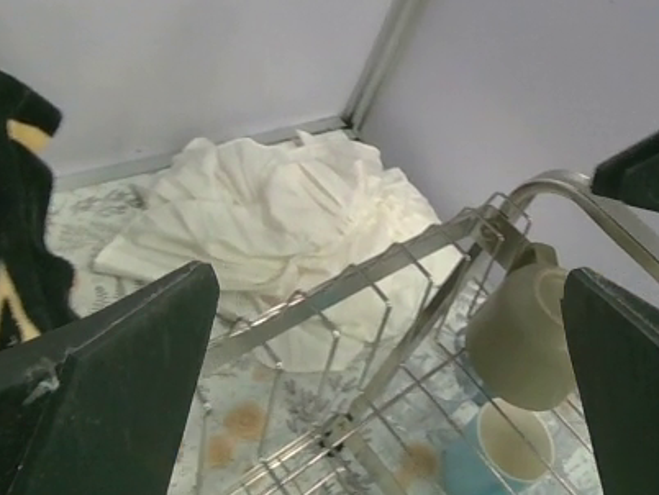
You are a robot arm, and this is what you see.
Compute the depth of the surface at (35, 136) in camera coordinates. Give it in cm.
roughly 57.2 centimeters

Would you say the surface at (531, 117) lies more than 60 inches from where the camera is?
no

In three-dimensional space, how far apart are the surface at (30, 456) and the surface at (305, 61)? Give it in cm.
roughly 84.8 centimeters

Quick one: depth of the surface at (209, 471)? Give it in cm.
roughly 60.4 centimeters

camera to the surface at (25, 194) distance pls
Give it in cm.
roughly 53.0 centimeters

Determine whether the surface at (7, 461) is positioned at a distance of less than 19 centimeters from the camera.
yes

